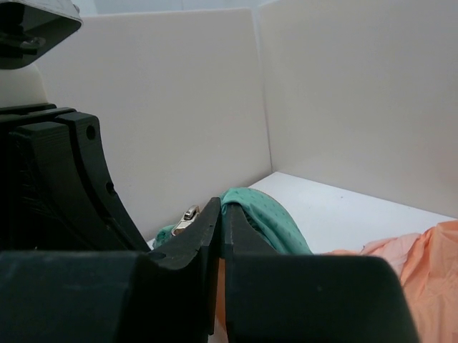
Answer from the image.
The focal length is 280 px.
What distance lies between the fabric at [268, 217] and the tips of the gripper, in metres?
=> 0.024 meters
